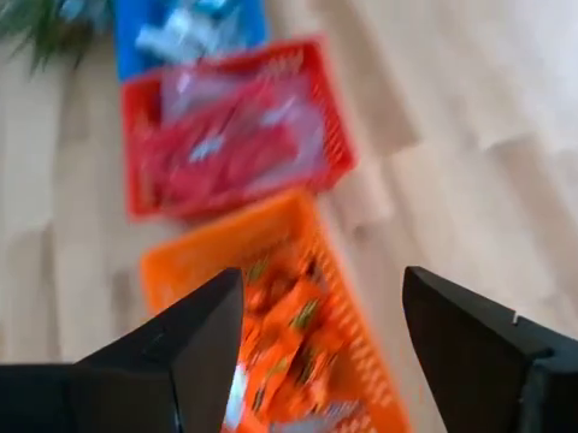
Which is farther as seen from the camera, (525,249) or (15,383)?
(525,249)

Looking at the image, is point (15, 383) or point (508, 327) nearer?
point (15, 383)

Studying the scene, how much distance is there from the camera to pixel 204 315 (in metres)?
0.074

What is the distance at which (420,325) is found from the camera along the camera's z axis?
3.67 inches

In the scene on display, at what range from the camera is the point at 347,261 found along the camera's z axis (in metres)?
0.285

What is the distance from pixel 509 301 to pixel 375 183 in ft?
0.410

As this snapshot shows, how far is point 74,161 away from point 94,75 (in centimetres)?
9.3

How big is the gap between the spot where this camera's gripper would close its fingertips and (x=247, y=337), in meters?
0.137

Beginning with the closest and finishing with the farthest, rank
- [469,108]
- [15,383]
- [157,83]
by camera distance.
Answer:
[15,383]
[157,83]
[469,108]

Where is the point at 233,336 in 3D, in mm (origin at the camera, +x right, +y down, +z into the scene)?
(-13, 28, 90)

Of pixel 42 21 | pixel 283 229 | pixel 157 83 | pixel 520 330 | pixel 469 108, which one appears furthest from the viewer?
pixel 42 21

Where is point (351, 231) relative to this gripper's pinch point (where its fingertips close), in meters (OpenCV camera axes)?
(0.035, -0.007, 0.184)

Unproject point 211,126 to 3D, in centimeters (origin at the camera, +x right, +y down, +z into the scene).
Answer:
(-5.5, -6.4, 27.7)

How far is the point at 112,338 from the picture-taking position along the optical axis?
0.284m

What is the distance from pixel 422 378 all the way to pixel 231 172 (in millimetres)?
186

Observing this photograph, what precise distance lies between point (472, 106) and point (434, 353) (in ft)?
0.939

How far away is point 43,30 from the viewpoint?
35.4cm

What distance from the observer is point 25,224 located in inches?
12.77

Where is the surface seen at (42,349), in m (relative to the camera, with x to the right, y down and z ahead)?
(-0.182, 0.098, 0.286)

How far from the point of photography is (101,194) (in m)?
0.327

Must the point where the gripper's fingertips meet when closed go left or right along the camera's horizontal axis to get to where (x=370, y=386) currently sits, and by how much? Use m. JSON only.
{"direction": "right", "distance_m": 0.036}

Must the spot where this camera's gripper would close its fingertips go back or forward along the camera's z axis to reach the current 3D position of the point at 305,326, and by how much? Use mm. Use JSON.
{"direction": "forward", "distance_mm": 131}

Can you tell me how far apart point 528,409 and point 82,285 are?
0.312 m

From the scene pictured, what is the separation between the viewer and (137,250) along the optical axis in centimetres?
30.5

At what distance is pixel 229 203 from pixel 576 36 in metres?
0.329

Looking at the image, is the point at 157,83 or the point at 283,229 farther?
the point at 157,83

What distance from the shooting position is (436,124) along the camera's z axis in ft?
1.037
